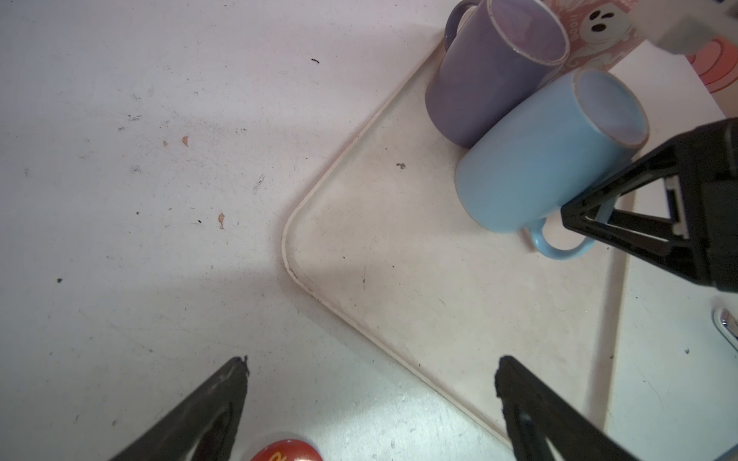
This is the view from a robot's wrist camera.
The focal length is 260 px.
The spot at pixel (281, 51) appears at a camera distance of 23.6 centimeters.
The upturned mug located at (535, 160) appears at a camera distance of 17.0 centimeters.
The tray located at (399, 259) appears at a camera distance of 19.8 centimeters.
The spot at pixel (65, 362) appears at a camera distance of 13.4 centimeters.
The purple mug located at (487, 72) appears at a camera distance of 19.7 centimeters.
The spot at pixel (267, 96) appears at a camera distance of 21.7 centimeters.
